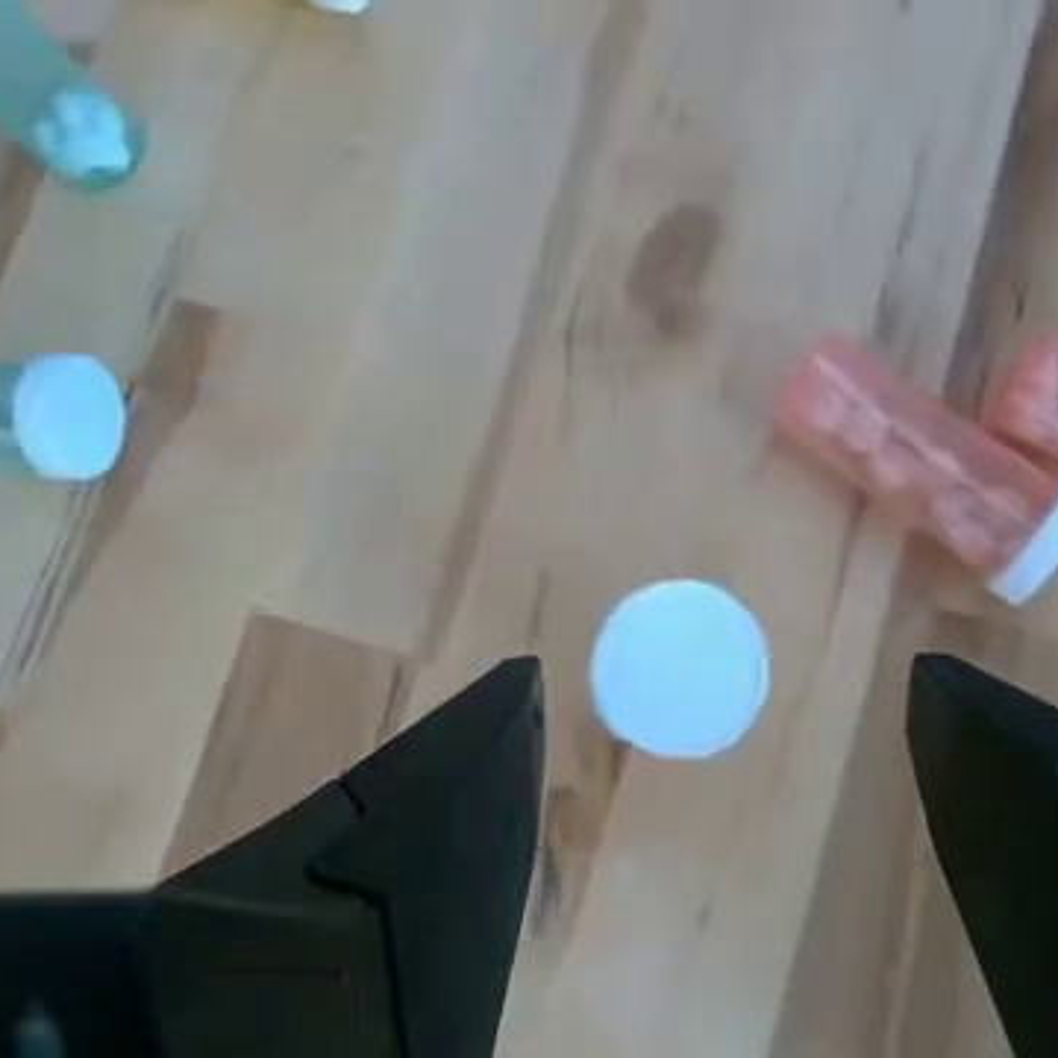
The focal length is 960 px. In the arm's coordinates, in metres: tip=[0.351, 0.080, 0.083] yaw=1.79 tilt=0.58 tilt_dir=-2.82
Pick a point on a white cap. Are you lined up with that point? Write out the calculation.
White cap: pixel (680, 650)
Where the gripper would land: (735, 702)
Offset right in the picture ≈ -0.008 m
Offset up in the picture ≈ 0.008 m
Picture right, in the arm's axes = (cos(yaw), sin(yaw)) = (cos(1.79), sin(1.79)) = (-0.217, 0.976)
Picture up, in the arm's axes = (-sin(yaw), cos(yaw)) = (-0.976, -0.217)
Move = offset right · picture right + offset up · picture up = -0.008 · (-0.217, 0.976) + 0.008 · (-0.976, -0.217) = (-0.006, -0.010) m
Goal = tip + move = (0.351, 0.080) + (-0.006, -0.010) = (0.345, 0.070) m
Distance to move = √((-0.006)² + (-0.010)²) = 0.012 m
Lined up (within 0.02 m)? 0.012 < 0.02, so yes
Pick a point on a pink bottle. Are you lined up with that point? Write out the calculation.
Pink bottle: pixel (1006, 512)
Where the gripper would land: (735, 702)
Offset right in the picture ≈ 0.056 m
Offset up in the picture ≈ 0.039 m
Picture right, in the arm's axes = (cos(yaw), sin(yaw)) = (cos(1.79), sin(1.79)) = (-0.217, 0.976)
Picture up, in the arm's axes = (-sin(yaw), cos(yaw)) = (-0.976, -0.217)
Move = offset right · picture right + offset up · picture up = 0.056 · (-0.217, 0.976) + 0.039 · (-0.976, -0.217) = (-0.050, 0.046) m
Goal = tip + move = (0.351, 0.080) + (-0.050, 0.046) = (0.301, 0.126) m
Distance to move = √((-0.050)² + 0.046²) = 0.068 m
Lined up (within 0.02 m)? 0.068 ≥ 0.02, so no
